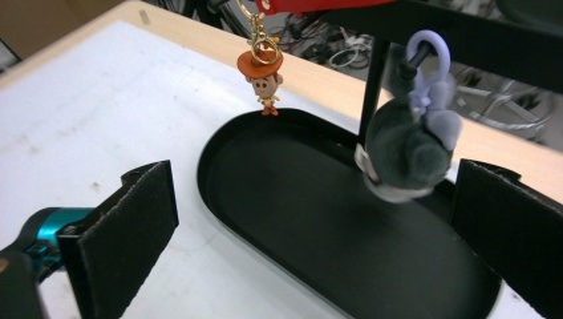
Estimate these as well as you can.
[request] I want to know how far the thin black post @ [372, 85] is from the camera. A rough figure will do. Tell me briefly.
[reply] 22 centimetres, roughly.
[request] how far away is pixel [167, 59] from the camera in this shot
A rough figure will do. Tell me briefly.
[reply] I'd estimate 47 centimetres.
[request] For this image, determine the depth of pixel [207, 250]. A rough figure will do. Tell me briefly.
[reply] Maybe 28 centimetres.
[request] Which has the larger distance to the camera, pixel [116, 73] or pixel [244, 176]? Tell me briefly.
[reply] I'd go with pixel [116, 73].
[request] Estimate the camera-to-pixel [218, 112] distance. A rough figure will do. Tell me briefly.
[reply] 39 centimetres from the camera.
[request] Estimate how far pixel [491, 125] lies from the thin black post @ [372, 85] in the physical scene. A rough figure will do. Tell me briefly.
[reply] Somewhere around 93 centimetres.
